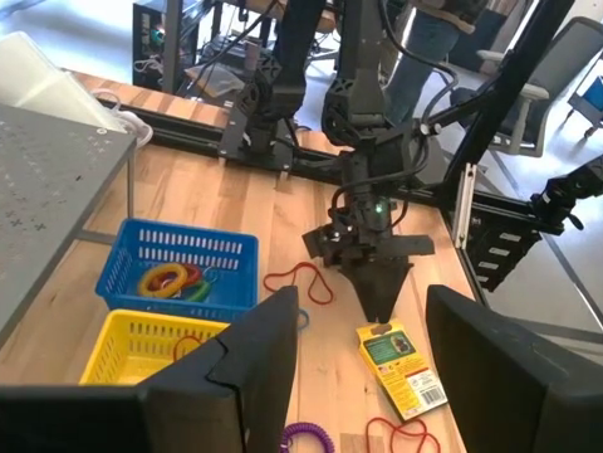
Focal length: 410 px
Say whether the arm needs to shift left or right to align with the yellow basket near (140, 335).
Left

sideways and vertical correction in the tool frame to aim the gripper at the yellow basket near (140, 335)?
19.2 cm left; 17.0 cm down

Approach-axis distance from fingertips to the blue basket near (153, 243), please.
34.7 cm

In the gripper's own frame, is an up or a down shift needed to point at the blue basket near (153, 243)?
Down

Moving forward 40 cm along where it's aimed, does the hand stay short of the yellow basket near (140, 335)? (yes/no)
No

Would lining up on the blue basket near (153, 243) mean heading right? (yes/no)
No

